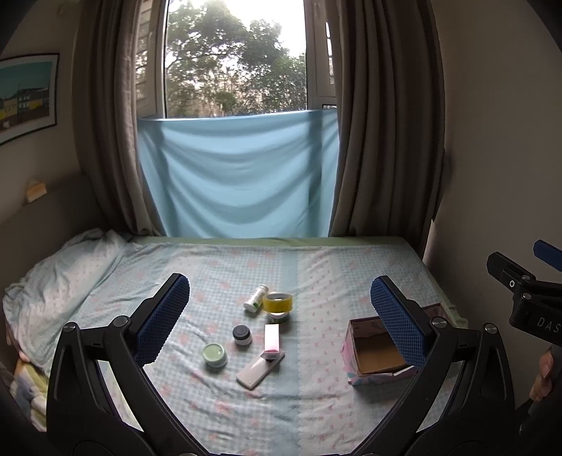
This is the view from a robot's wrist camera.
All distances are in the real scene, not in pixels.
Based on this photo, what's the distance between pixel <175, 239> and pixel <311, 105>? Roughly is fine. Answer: 104 centimetres.
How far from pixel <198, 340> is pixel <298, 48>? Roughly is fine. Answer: 139 centimetres.
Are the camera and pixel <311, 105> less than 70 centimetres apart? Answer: No.
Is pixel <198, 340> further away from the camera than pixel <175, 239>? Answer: No.
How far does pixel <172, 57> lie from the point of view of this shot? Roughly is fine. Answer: 93 centimetres.
